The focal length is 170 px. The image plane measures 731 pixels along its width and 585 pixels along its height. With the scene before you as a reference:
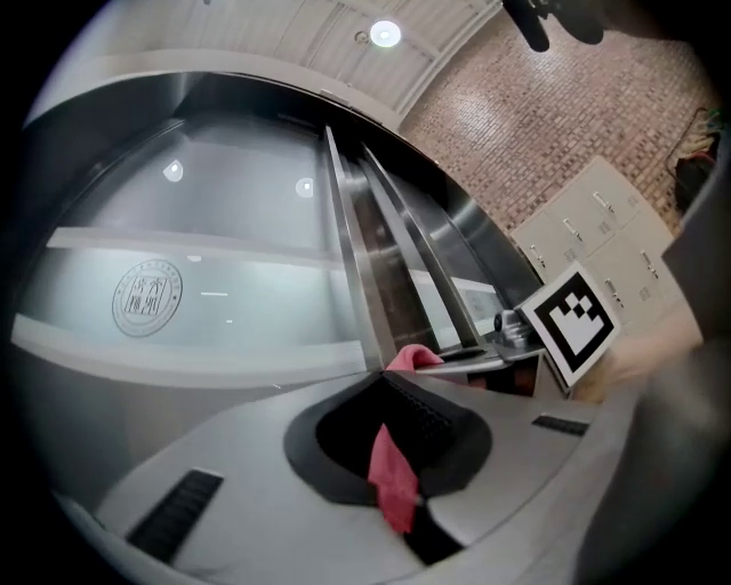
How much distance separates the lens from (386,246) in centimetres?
50.1

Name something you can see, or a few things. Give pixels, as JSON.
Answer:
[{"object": "cloth", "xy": [394, 473]}]

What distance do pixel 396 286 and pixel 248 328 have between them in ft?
1.079

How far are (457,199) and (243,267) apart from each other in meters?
1.412

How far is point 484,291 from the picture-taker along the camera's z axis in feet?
2.508

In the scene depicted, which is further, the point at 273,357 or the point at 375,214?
the point at 375,214

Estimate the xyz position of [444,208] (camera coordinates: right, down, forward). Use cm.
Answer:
(57.1, -63.9, 123.2)

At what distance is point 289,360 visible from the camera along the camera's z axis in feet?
0.743

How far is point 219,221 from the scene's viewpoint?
277mm

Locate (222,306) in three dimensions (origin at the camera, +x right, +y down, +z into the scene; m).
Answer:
(-0.229, 0.027, 0.213)

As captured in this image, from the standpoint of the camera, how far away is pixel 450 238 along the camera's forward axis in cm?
91.8

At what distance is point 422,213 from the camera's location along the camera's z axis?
0.907 meters

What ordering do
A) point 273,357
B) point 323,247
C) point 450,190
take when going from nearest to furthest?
point 273,357 < point 323,247 < point 450,190

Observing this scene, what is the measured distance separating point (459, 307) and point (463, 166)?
7.007 ft

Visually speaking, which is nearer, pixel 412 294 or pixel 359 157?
pixel 412 294

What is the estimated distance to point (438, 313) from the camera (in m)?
0.444

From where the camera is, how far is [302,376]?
22.3cm

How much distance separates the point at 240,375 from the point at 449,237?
41.17 inches
